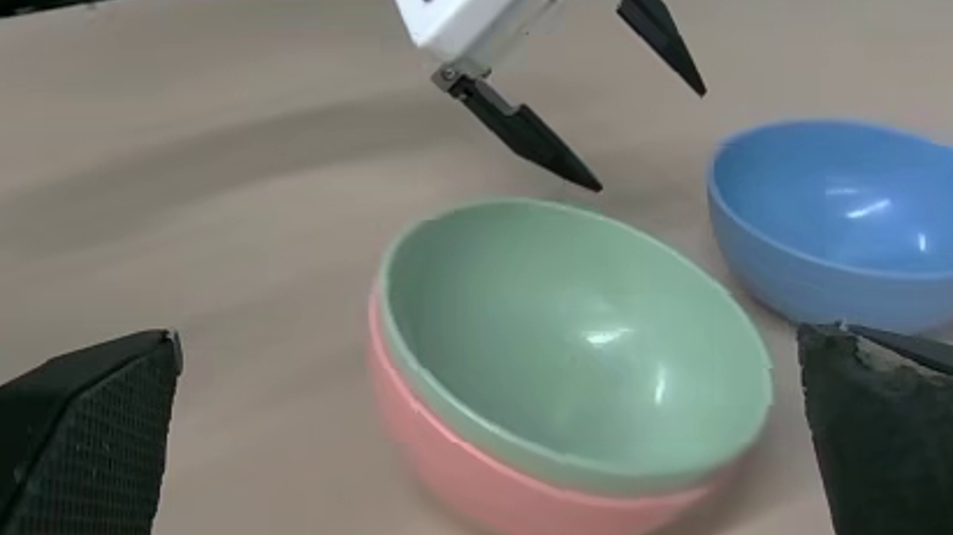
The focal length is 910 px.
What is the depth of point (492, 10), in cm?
33.5
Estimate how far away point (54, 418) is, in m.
0.073
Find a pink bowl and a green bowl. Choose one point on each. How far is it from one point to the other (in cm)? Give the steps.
Pink bowl: pixel (534, 512), depth ≈ 26.2 cm
Green bowl: pixel (553, 332), depth ≈ 35.1 cm
Difference in the image plane ≈ 4.9 cm
Depth difference = 35.1 − 26.2 = 8.9 cm
Total distance = √(difference in the image plane² + depth difference²) = √(4.9² + 8.9²) = 10.2 cm
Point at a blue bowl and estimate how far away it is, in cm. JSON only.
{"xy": [863, 223], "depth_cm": 43.0}
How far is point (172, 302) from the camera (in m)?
0.417
